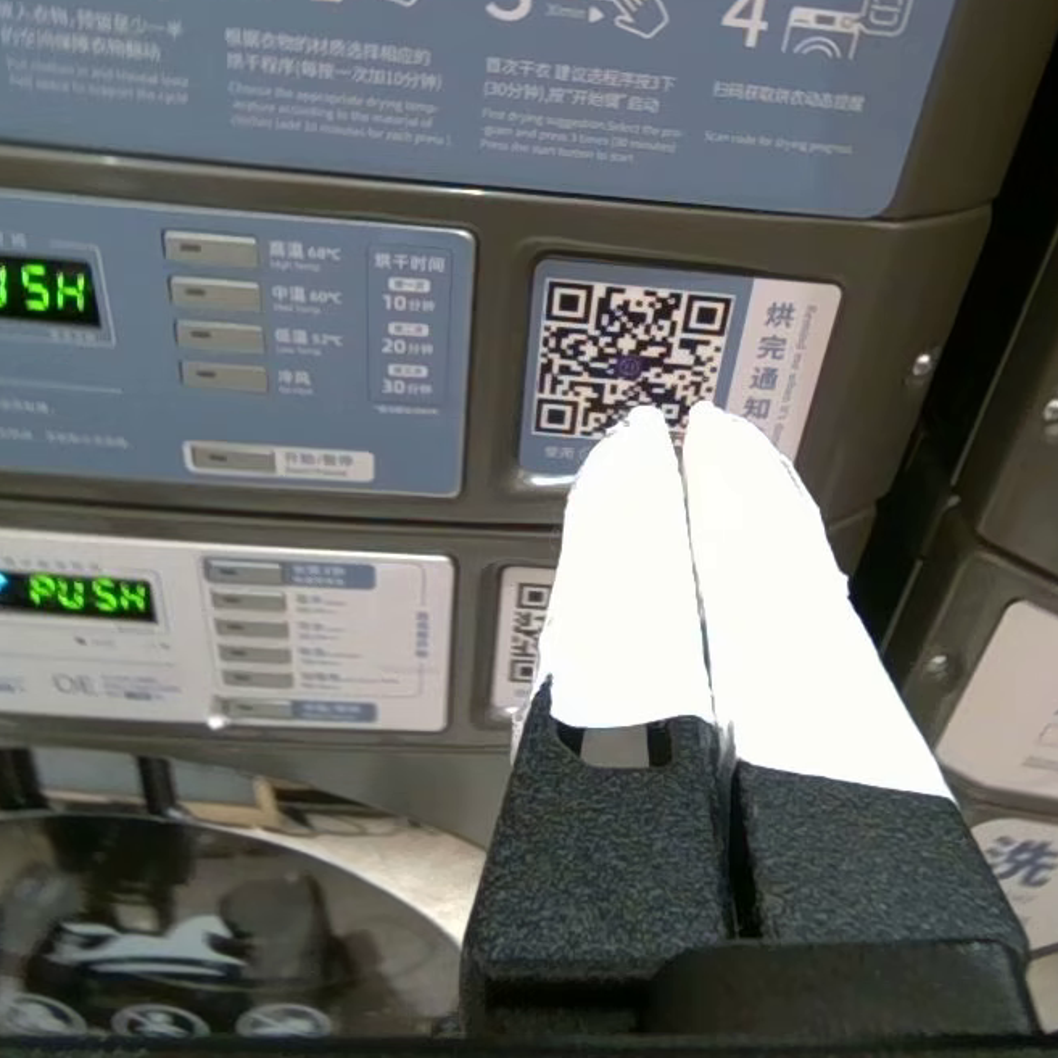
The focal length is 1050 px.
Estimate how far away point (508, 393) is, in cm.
35.5
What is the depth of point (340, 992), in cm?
65.1
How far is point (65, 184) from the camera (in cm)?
30.0
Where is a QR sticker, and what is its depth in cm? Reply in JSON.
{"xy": [633, 338], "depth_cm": 34.6}
